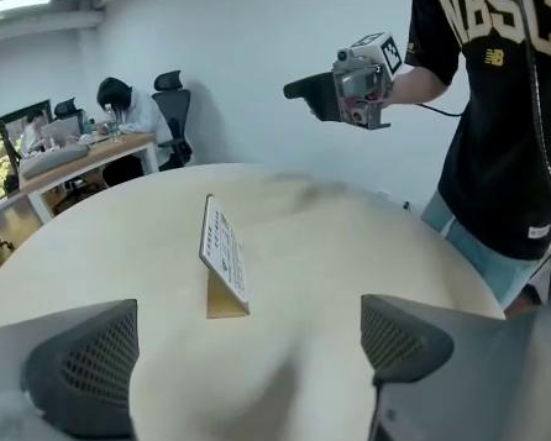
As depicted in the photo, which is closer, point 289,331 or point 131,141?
point 289,331

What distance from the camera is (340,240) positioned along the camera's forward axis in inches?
13.30

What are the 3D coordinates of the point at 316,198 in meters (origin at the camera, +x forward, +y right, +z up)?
(0.446, 0.100, 0.053)

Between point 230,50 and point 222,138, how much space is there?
765 mm

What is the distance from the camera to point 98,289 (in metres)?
0.19

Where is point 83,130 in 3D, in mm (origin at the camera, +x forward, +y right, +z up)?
(955, -1557, 732)

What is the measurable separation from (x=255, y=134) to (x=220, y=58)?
70.5cm

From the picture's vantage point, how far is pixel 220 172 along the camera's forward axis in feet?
1.71

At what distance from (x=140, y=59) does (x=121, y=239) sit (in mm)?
2453

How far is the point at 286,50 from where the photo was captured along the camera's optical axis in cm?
99.7

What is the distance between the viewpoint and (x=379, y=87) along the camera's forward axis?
23.5cm

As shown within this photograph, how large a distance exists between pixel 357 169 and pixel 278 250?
1.24 meters

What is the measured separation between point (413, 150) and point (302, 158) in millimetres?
797

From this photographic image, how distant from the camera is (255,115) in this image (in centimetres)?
135.3

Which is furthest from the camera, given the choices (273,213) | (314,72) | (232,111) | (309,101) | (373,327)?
(232,111)

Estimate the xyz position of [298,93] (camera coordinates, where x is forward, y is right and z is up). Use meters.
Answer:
(0.270, 0.043, 0.208)

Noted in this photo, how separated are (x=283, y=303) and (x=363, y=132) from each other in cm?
129.6

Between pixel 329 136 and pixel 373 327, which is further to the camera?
pixel 329 136

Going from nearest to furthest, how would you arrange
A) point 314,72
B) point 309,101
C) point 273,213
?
point 309,101, point 273,213, point 314,72

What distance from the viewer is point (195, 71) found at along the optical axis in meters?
1.27

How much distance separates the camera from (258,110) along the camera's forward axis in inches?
51.92

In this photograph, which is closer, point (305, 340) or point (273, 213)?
point (305, 340)

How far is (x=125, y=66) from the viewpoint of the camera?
143.6 centimetres
